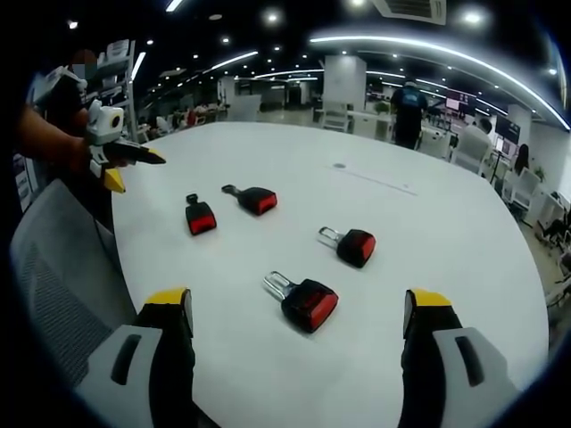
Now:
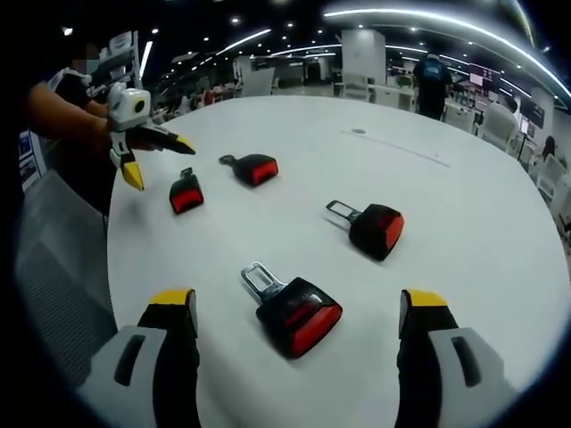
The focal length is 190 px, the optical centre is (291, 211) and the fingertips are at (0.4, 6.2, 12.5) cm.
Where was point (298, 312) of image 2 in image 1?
[311, 298]
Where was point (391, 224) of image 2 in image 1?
[366, 242]
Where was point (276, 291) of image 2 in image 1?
[292, 289]
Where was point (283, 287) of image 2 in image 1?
[296, 286]
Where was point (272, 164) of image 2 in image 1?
[272, 197]
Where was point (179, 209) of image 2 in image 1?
[196, 231]
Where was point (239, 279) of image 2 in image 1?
[261, 284]
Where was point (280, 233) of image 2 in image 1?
[286, 251]
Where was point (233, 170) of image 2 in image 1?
[237, 200]
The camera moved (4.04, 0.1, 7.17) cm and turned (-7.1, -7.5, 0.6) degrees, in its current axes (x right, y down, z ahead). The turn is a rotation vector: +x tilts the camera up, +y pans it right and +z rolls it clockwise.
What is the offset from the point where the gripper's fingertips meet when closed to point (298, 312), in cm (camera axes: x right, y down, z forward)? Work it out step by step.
Same point in image 1: (311, 298)
Lens distortion: small
With the camera's turn undone = (311, 298) rotated by (7.1, 7.5, -0.6) degrees = (336, 272)
Parallax in y = 272 - 312 = -40 px
Pixels from centre = 272 - 211 = 61 px
Depth = (focal length * move down - pixels from centre * move ahead) / parallax = (190 * 0.1 - 61 * 7.17) / (-40) = (19 - 437.37) / (-40) = -418.37 / (-40) = 10.5 cm
Right of the camera ≈ 0.4 cm
Down from the camera ≈ 6.2 cm
From the fingertips = (right, down, depth) - fingertips = (0.4, 6.2, 10.5) - (0.4, 6.2, 12.5) = (0.0, 0.0, -2.0) cm
Between the fingers? yes
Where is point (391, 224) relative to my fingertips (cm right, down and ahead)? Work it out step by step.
Same point in image 1: (366, 242)
Lens distortion: small
With the camera's turn undone = (366, 242) rotated by (7.1, 7.5, -0.6) degrees = (396, 218)
Parallax in y = 218 - 224 = -6 px, too small to triangulate
Depth ≈ 16.3 cm
Right of the camera ≈ 9.5 cm
Down from the camera ≈ 1.2 cm
From the fingertips = (right, down, depth) - fingertips = (9.5, 1.2, 16.3) - (0.4, 6.2, 12.5) = (9.1, -5.0, 3.8) cm
Between the fingers? no
